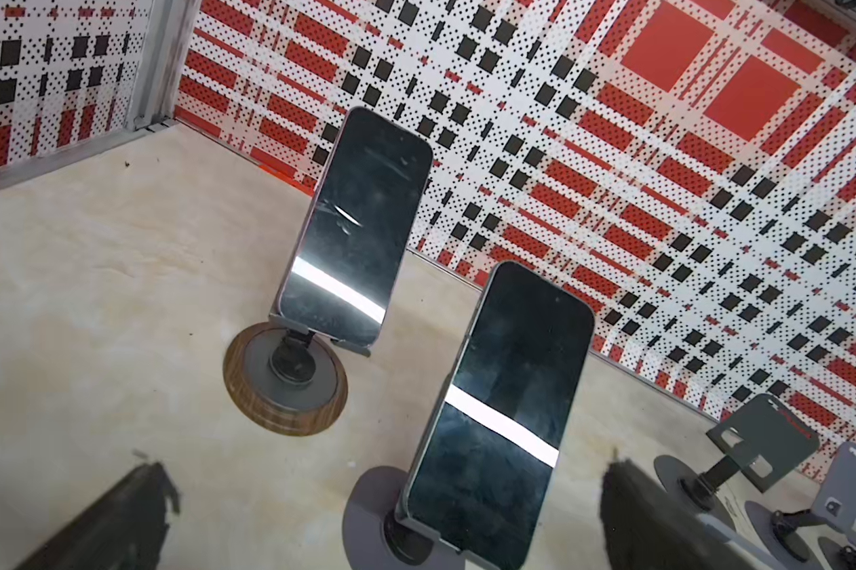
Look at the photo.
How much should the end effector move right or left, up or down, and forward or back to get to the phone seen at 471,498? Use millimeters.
Getting the fingertips onto the phone seen at 471,498 requires moving 48 millimetres to the right, 137 millimetres down and 93 millimetres forward.

